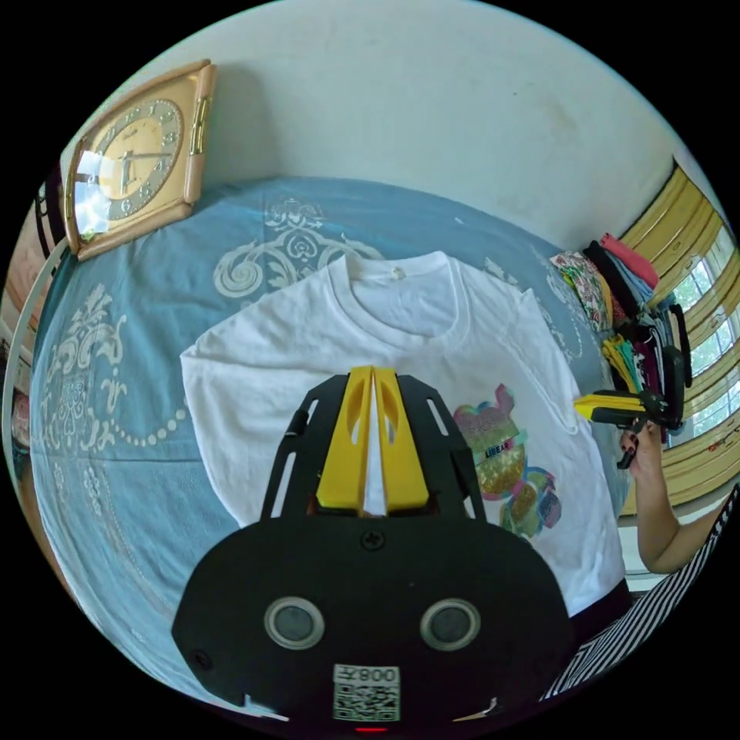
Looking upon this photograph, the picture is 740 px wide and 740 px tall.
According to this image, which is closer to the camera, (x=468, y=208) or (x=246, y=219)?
(x=246, y=219)

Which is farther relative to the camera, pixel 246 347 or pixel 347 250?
pixel 347 250

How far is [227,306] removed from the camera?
24.5 cm

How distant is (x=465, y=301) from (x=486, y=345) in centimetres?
9.3

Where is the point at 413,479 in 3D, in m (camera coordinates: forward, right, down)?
(0.067, 0.013, 0.035)

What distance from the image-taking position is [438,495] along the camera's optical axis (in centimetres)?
6.2

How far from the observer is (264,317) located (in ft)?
0.83

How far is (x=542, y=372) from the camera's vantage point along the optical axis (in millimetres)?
354

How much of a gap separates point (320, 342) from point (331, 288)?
9.2 centimetres

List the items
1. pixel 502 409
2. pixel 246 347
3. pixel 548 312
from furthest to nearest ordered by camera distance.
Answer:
pixel 548 312 → pixel 502 409 → pixel 246 347

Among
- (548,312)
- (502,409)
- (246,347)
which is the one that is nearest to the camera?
(246,347)

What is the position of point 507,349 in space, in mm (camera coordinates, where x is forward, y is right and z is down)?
(349, 244, -48)

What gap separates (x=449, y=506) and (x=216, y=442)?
22.2 cm

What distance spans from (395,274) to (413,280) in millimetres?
33

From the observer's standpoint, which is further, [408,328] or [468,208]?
[468,208]

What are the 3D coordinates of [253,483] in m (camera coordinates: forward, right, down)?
(0.173, -0.115, 0.103)

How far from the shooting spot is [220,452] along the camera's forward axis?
17.5 centimetres

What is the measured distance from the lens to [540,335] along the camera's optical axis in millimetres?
404

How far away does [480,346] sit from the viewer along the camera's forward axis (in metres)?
0.33

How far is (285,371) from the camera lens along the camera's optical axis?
0.771 ft

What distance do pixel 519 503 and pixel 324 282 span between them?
0.44m

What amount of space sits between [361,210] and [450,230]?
0.764 ft

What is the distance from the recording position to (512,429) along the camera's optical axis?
0.29 meters
